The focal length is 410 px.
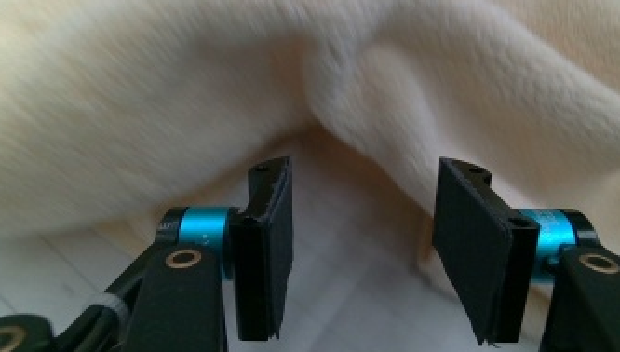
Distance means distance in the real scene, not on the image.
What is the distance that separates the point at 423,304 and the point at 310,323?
0.144 feet

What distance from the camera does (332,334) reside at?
143 millimetres

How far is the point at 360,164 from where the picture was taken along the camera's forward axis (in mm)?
184

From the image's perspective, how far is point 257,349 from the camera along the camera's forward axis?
13.8 centimetres

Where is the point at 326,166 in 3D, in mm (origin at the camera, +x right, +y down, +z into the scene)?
(8, -4, 182)

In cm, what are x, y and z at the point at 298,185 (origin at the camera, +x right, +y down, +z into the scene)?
(-0.5, 0.4, 17.6)

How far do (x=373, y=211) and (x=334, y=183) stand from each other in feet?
0.069

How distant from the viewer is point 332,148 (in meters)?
0.188

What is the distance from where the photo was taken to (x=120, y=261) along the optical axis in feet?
0.467

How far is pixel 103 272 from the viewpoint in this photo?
0.479ft

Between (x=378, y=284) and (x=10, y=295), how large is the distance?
12.9 cm

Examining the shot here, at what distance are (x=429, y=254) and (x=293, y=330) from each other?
0.201ft

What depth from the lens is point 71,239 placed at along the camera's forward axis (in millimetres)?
153

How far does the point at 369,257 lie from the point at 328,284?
0.066 feet

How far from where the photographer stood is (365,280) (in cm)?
15.5

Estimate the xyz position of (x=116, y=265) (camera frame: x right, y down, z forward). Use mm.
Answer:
(-68, 31, 144)

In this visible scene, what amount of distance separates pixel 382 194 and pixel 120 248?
10.5 centimetres

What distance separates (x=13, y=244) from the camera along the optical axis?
0.149m
